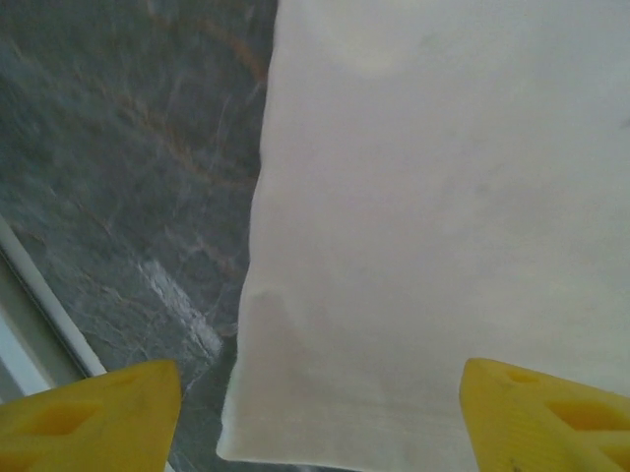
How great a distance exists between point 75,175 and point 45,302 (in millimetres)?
49

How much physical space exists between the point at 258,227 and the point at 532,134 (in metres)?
0.103

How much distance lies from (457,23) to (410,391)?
13.4cm

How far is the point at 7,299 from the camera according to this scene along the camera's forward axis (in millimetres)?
141

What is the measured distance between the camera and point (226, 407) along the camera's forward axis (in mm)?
131

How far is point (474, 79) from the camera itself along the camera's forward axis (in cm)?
13.9

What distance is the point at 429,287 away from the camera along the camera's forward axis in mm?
131

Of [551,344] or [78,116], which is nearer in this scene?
[551,344]

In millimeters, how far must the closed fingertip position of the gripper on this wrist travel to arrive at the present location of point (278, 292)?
47

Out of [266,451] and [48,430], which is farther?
[266,451]

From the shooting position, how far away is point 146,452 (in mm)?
77

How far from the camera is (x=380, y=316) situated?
0.431 feet

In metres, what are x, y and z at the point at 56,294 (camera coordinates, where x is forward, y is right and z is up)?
(0.142, -0.098, -0.023)

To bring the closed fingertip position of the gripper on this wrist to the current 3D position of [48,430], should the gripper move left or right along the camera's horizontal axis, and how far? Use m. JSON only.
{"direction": "left", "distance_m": 0.050}

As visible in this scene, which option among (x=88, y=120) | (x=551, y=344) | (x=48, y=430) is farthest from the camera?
(x=88, y=120)

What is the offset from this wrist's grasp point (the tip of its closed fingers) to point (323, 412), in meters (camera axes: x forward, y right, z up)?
(0.035, 0.001, -0.025)

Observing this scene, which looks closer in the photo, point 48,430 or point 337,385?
point 48,430

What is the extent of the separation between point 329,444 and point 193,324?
0.062 metres

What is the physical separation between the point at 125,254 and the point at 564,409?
0.139m

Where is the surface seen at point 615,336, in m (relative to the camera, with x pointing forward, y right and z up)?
(0.124, 0.097, -0.034)

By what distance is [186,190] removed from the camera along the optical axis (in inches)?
5.65

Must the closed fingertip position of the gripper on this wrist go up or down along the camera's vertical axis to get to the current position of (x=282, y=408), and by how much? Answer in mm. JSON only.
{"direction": "down", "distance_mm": 24}

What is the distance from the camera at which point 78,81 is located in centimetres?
15.3

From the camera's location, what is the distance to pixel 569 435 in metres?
0.059

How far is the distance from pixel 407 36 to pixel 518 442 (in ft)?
0.441

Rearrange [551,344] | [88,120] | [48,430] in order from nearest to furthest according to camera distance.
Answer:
1. [48,430]
2. [551,344]
3. [88,120]

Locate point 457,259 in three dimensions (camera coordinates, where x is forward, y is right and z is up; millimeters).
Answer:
(132, 47, -9)
